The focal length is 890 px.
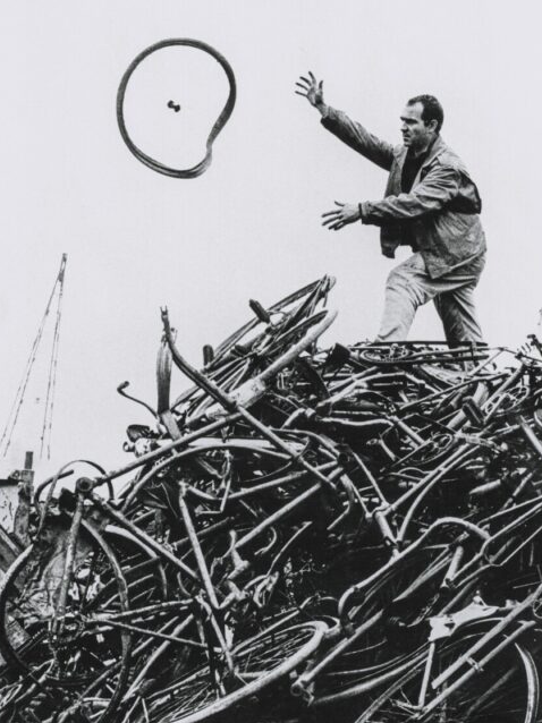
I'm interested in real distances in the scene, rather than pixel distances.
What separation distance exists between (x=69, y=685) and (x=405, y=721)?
5.51 ft

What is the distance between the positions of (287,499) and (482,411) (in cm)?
133

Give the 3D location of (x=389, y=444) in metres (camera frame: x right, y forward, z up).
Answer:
(0.73, 5.45, -0.51)

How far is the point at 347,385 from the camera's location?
5582mm

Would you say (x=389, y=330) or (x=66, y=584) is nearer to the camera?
(x=66, y=584)

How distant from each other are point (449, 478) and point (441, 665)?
3.89 ft

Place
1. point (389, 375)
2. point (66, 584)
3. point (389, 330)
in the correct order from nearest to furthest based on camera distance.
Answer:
point (66, 584) < point (389, 375) < point (389, 330)

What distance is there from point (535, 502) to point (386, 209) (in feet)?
11.4

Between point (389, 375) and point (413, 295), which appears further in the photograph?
point (413, 295)

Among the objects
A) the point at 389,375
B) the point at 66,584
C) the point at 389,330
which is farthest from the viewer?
the point at 389,330

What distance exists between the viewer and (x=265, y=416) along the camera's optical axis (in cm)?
539

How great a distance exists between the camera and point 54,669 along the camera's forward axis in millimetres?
4614

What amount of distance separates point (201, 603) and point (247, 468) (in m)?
0.99

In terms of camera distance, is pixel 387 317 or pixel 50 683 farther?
pixel 387 317

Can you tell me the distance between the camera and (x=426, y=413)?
590 centimetres

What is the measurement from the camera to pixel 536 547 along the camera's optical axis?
15.2 feet

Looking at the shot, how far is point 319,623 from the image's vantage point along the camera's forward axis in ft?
14.4

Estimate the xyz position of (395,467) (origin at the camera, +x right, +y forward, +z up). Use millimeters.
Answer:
(728, 5208, -622)

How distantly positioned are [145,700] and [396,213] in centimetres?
438

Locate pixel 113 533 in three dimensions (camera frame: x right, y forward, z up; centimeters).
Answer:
(-81, 460, -89)

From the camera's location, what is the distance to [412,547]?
442cm

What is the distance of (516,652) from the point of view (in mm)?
4029

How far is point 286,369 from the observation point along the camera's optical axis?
5492 mm
